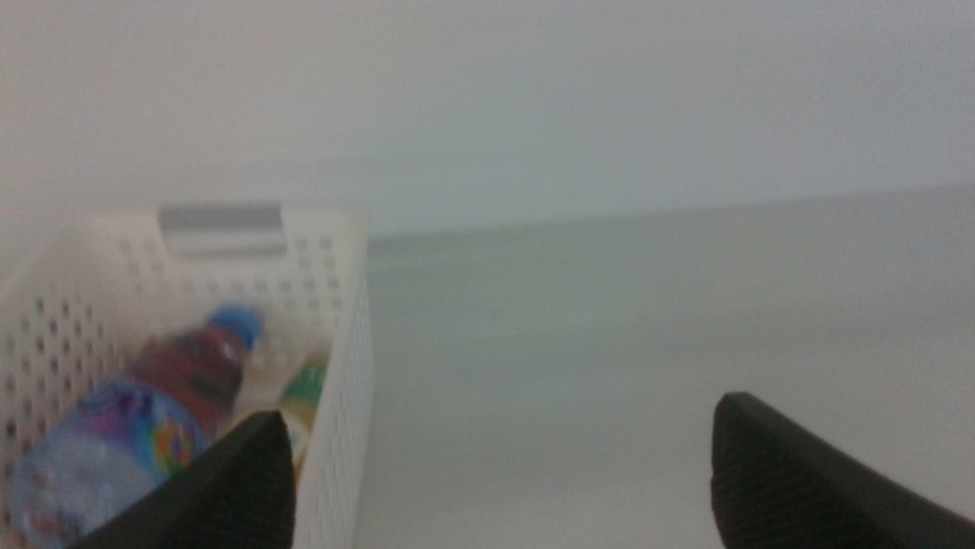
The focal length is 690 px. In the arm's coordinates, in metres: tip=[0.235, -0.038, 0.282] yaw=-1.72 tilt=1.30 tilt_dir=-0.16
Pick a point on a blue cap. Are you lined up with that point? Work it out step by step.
Blue cap: at (235, 317)
Going straight down, the gripper lands: below the picture
Error right in the picture ≈ -0.164 m
Error up in the picture ≈ 0.268 m
Picture right, in the arm's axes = (cos(yaw), sin(yaw)) = (cos(-1.72), sin(-1.72)) = (-0.149, -0.989)
Picture up, in the arm's axes = (-sin(yaw), cos(yaw)) = (0.989, -0.149)
Move = error right × picture right + error up × picture up = -0.164 × (-0.149, -0.989) + 0.268 × (0.989, -0.149) = (0.289, 0.122) m
Goal = tip + move = (0.235, -0.038) + (0.289, 0.122) = (0.524, 0.084) m
Length of the move = √(0.289² + 0.122²) = 0.314 m
Lined up (within 0.02 m)? 0.314 ≥ 0.02, so no
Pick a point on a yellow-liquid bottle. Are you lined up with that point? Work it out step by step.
Yellow-liquid bottle: at (302, 394)
Going straight down, the gripper lands: below the picture
Error right in the picture ≈ -0.113 m
Error up in the picture ≈ 0.216 m
Picture right, in the arm's axes = (cos(yaw), sin(yaw)) = (cos(-1.72), sin(-1.72)) = (-0.149, -0.989)
Picture up, in the arm's axes = (-sin(yaw), cos(yaw)) = (0.989, -0.149)
Move = error right × picture right + error up × picture up = -0.113 × (-0.149, -0.989) + 0.216 × (0.989, -0.149) = (0.230, 0.080) m
Goal = tip + move = (0.235, -0.038) + (0.230, 0.080) = (0.465, 0.042) m
Length of the move = √(0.230² + 0.080²) = 0.244 m
Lined up (within 0.02 m)? 0.244 ≥ 0.02, so no
